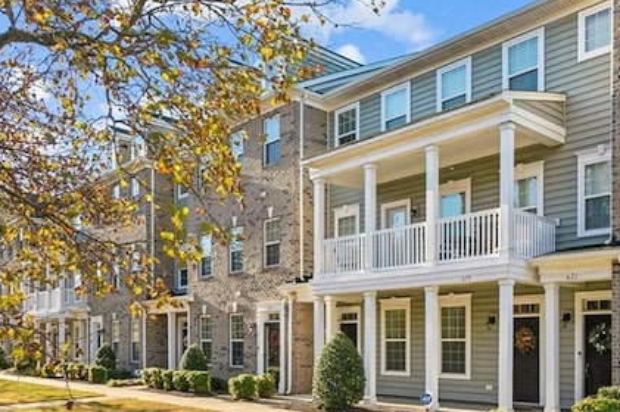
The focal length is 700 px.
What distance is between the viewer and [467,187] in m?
17.2

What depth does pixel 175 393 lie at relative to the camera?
2194 centimetres

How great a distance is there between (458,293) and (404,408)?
323 centimetres

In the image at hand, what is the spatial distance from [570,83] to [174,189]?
58.4 ft

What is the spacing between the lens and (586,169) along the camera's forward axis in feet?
47.3

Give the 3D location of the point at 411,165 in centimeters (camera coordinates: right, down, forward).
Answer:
(256, -102, 1762)

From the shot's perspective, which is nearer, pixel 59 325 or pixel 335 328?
pixel 335 328

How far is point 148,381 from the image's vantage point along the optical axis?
2414cm

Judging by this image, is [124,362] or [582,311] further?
[124,362]

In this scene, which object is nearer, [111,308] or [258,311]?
[258,311]

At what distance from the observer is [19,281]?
637 centimetres

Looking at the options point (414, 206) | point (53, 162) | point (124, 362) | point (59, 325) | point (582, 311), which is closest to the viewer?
point (53, 162)

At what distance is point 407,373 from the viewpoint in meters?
18.9

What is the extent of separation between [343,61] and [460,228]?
41.0 feet

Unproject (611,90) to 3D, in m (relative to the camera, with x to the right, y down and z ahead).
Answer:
(5.73, -2.20, 13.12)

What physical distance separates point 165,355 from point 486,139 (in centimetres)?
1873

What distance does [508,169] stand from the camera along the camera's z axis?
44.7 ft

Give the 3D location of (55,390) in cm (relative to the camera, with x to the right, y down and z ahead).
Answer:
(-857, 624, 2423)

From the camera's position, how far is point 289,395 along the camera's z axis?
66.8 ft

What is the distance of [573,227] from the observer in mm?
14540

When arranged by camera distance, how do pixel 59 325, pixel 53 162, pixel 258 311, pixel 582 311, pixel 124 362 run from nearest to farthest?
pixel 53 162, pixel 582 311, pixel 258 311, pixel 124 362, pixel 59 325

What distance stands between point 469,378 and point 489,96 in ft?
23.9

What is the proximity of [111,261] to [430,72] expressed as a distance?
13.2 m
